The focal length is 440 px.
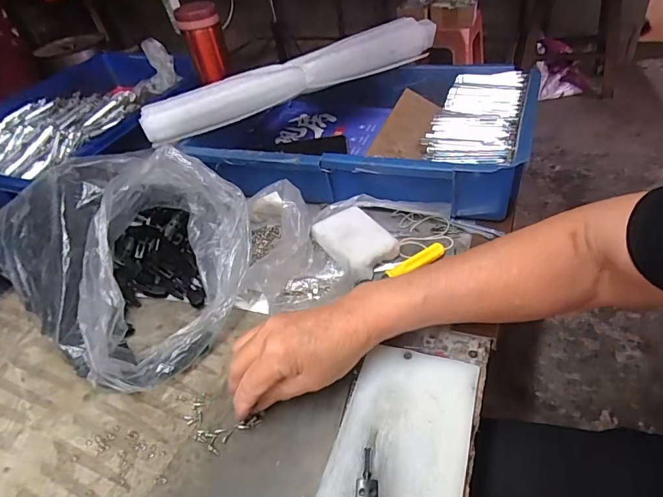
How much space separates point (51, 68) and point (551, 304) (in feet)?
7.397

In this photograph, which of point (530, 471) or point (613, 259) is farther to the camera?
point (530, 471)

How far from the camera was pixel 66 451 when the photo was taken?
36.0 cm

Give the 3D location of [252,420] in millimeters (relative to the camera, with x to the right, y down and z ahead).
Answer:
(-61, 135, 349)

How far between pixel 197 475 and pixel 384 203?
0.311 meters

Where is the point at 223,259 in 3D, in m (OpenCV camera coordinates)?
(-0.106, 0.011, 0.445)

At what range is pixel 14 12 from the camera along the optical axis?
2.158 meters

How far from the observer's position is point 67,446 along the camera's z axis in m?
0.363

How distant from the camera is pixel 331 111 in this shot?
28.37 inches

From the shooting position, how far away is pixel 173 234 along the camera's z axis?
0.507m

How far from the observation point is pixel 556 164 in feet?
4.863

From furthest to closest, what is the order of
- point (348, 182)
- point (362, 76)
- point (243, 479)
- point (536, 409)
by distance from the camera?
point (536, 409)
point (362, 76)
point (348, 182)
point (243, 479)

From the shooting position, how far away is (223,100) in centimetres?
56.7

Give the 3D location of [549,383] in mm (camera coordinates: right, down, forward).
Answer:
(499, 307, 958)

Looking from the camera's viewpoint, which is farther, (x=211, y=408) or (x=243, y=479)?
(x=211, y=408)

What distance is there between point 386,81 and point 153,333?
0.464 metres

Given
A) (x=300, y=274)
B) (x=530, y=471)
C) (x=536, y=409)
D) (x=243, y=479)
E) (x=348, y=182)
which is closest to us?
(x=243, y=479)

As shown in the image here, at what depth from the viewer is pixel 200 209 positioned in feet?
1.594

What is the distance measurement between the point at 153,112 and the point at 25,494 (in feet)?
1.317

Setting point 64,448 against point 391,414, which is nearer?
point 391,414

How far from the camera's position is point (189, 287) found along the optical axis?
46.9 cm

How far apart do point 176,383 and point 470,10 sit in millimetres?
1452

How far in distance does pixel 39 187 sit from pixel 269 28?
72.40 inches
